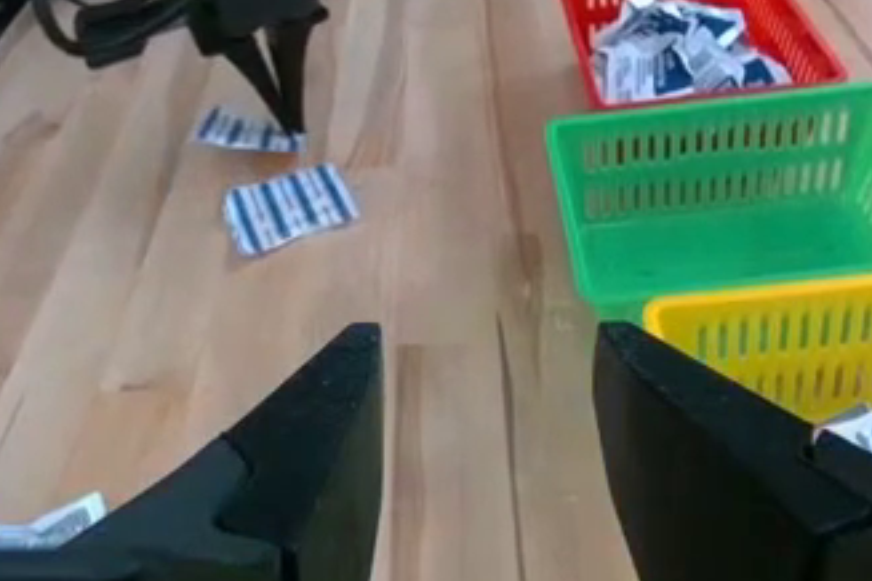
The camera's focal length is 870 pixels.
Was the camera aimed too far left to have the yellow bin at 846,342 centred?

Yes.

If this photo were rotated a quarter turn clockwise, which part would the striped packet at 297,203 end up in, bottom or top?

Top.

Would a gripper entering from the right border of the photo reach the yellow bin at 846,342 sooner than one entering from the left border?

Yes.

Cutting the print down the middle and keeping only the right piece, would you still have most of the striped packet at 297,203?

No.

